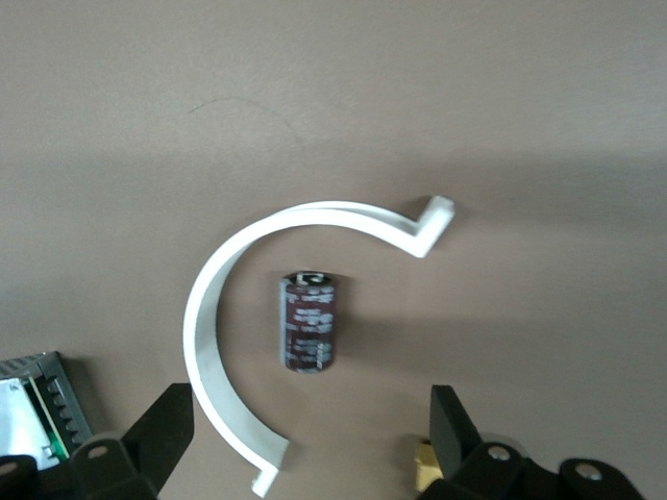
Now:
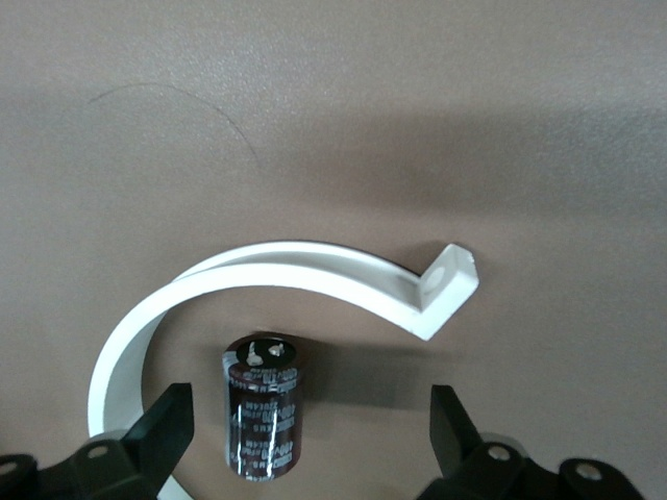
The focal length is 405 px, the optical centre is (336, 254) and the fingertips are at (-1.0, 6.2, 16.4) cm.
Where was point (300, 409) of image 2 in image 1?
[336, 323]
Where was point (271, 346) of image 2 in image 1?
[313, 277]
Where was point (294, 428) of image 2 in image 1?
[332, 334]
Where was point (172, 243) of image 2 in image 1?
[242, 208]
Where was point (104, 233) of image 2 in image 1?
[195, 204]
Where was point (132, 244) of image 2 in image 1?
[214, 210]
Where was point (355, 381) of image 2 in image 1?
[374, 306]
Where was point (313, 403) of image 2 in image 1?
[345, 324]
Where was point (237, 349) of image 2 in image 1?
[290, 278]
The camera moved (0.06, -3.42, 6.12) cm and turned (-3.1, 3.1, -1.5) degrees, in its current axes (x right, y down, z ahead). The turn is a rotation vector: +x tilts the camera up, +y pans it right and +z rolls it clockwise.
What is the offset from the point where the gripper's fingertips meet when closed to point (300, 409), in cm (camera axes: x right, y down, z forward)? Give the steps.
Match in image 1: (336, 323)
Lens distortion: small
With the camera's turn undone = (336, 323) rotated by (3.1, -3.1, 1.5) degrees = (313, 300)
Shift in y = 300 - 409 = -109 px
Pixels from centre = 300 - 254 = 46 px
Depth = (focal length · move down - pixels from centre · move ahead) / shift = (405 · (-3.42) - 46 · 6.12) / (-109) = (-1385.1 - 281.52) / (-109) = -1666.62 / (-109) = 15.3 cm
Right of the camera = (x - centre x) · depth / focal length = (300 - 336) · 15.3 / 405 = -1.4 cm
Down from the camera = (y - centre y) · depth / focal length = (409 - 254) · 15.3 / 405 = 5.9 cm
Offset = (right, down, depth) - fingertips = (-1.4, 5.9, 15.3) - (-1.0, 6.2, 16.4) = (-0.4, -0.3, -1.1) cm
Between the fingers? yes
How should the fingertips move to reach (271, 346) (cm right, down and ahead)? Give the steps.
Match in image 1: (313, 277)
Lens distortion: small
With the camera's turn undone = (313, 277) rotated by (3.1, -3.1, 1.5) degrees = (291, 254)
Shift in y = 254 - 346 = -92 px
Pixels from centre = 254 - 254 = 0 px
Depth = (focal length · move down - pixels from centre · move ahead) / shift = (405 · (-3.42) - 0 · 6.12) / (-92) = (-1385.1 - 0) / (-92) = -1385.1 / (-92) = 15.1 cm
Right of the camera = (x - centre x) · depth / focal length = (271 - 336) · 15.1 / 405 = -2.4 cm
Down from the camera = (y - centre y) · depth / focal length = (346 - 254) · 15.1 / 405 = 3.4 cm
Offset = (right, down, depth) - fingertips = (-2.4, 3.4, 15.1) - (-1.0, 6.2, 16.4) = (-1.4, -2.8, -1.3) cm
Between the fingers? no
